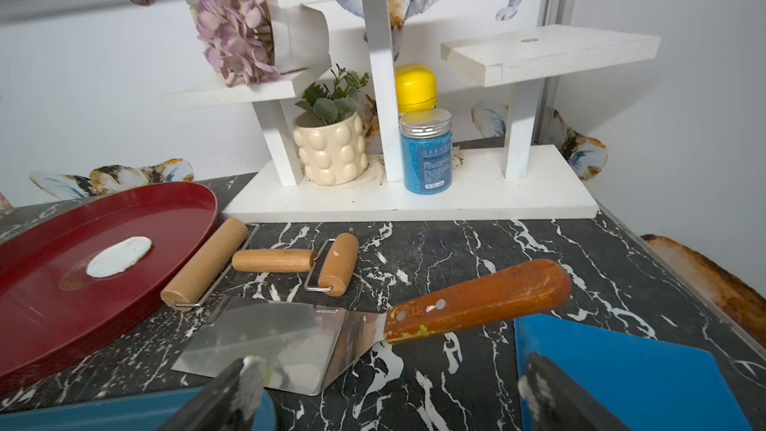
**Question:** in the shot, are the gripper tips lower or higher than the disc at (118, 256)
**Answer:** lower

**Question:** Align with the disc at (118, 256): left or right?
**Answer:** left

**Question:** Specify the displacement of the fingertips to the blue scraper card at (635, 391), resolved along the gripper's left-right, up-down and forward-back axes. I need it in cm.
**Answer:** 14.9 to the right / 8.4 down / 4.8 forward

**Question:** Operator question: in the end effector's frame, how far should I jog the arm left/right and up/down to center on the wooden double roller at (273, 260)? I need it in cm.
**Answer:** 12.4 to the left / 8.6 down

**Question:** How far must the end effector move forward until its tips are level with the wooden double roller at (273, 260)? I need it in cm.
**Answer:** 17.5

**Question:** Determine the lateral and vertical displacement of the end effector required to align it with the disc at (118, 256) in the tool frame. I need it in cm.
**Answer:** 35.0 to the left / 12.1 down

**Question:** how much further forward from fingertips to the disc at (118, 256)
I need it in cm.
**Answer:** 23.1

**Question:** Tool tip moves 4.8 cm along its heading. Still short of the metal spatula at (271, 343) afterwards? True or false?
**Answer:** true

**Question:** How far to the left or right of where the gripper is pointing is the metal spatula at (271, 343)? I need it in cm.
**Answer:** 10.6 to the left

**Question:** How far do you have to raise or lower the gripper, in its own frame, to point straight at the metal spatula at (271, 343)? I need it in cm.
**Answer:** 11.8 down

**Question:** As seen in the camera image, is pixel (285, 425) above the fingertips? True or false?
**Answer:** false

